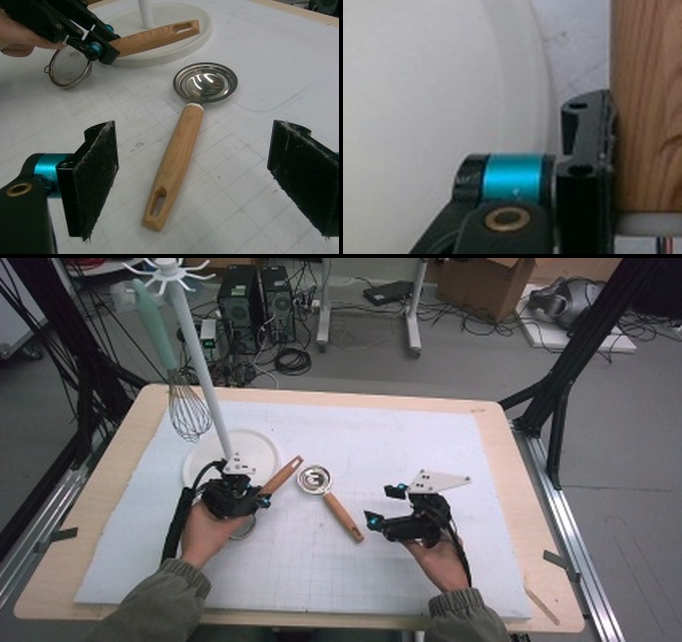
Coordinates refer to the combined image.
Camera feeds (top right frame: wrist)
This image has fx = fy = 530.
deeper of the point at (550, 119) and the point at (644, 204): The point at (550, 119)
distance from camera to the strainer handle seen at (658, 3): 3 in
the point at (656, 107) camera depth: 3 in
the point at (521, 66) camera depth: 6 in
the point at (550, 119) → the point at (656, 107) length: 2 in
measured depth of the point at (535, 110): 5 in
